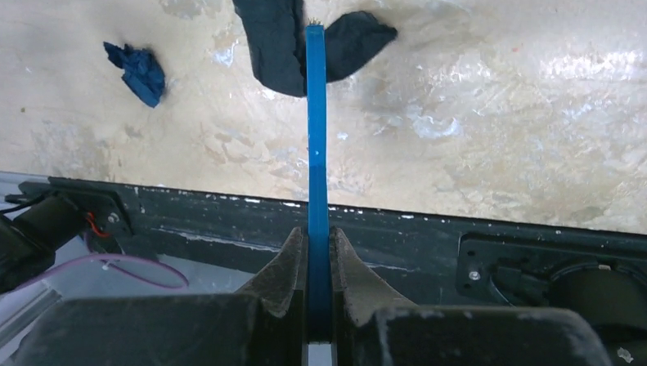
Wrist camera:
Compared with pixel [343, 14], is pixel [468, 285] closer to the camera? No
Along the viewing direction, how far away is pixel [332, 216]? I need it in cm. A rough figure will do. Leave out the unit. 34
Camera distance of pixel [179, 277]? I need it in cm. A rough figure will do. Leave out the unit. 51
Find the depth of pixel [90, 140]. I need it in cm. A rough figure will do. Leave out the unit. 42
